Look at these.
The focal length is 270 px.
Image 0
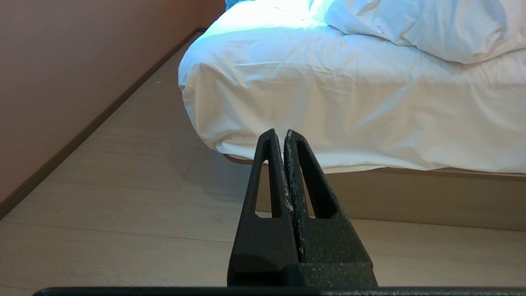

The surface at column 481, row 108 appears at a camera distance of 56.7 cm.
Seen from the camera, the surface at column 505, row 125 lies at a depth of 57.8 cm.
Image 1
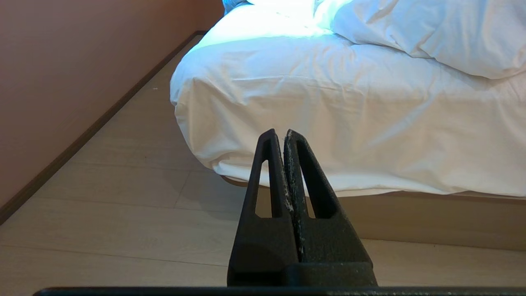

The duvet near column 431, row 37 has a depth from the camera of 50.1 cm.
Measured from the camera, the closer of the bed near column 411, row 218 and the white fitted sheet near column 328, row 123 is the white fitted sheet.
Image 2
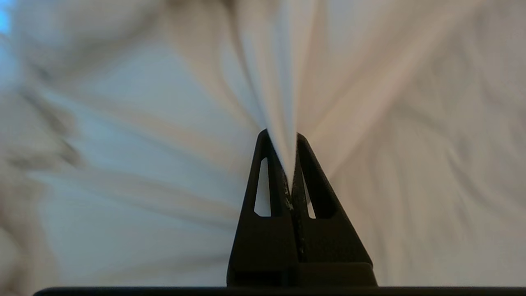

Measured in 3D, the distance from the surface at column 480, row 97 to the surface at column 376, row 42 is 12.1 cm.
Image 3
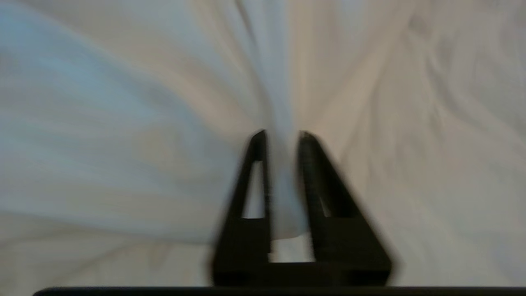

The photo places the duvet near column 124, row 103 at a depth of 20.8 cm.
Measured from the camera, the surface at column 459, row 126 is 22.9 cm away.
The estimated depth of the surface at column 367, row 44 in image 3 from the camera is 23.6 cm.
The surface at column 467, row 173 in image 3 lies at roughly 22.2 cm from the camera.
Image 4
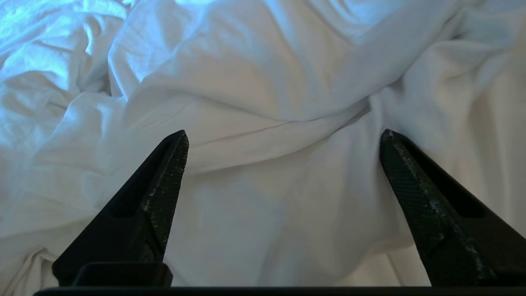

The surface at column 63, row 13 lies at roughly 26.7 cm from the camera.
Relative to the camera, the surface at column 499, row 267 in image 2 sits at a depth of 24.3 cm.
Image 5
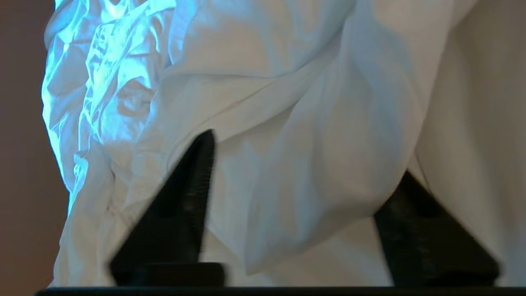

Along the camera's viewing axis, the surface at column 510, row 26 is 13.0 cm out.
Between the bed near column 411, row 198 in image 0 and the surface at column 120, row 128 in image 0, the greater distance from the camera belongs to the surface at column 120, row 128 in image 0.
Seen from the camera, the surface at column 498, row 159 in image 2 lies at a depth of 26.1 cm.
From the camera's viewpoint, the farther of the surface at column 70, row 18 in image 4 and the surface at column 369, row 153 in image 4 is the surface at column 70, row 18 in image 4.
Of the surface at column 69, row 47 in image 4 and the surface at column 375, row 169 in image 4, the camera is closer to the surface at column 375, row 169 in image 4.
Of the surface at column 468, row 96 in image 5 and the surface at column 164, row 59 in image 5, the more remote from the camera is the surface at column 164, row 59 in image 5.
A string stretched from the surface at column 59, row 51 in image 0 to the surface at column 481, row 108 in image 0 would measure 148.0 cm.
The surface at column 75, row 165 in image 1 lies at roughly 115.6 cm from the camera.
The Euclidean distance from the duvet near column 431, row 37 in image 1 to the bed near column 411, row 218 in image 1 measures 49.4 cm.
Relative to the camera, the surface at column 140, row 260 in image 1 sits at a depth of 81.3 cm.
